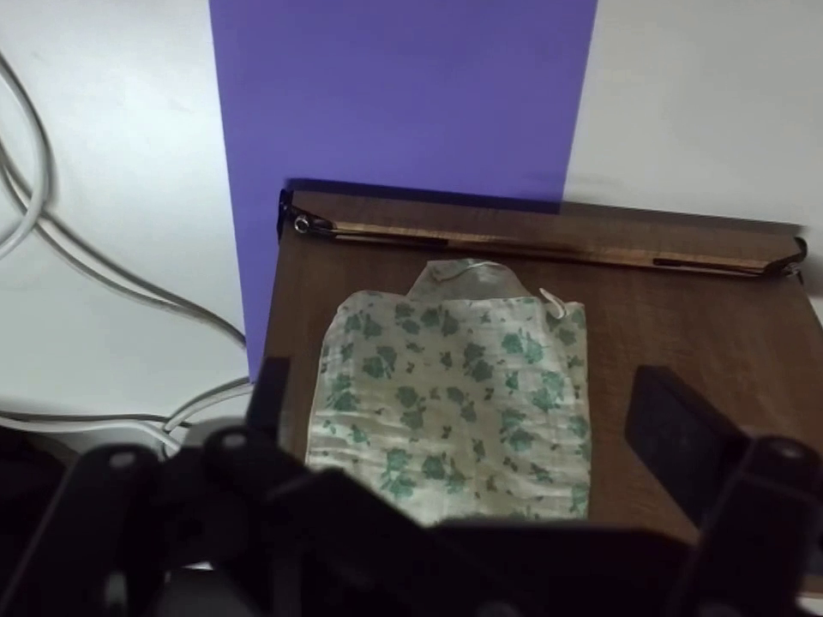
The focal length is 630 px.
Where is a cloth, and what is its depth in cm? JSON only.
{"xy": [451, 421], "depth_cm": 36.3}
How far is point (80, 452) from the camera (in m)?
0.656
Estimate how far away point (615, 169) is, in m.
0.478
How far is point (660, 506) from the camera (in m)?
0.369
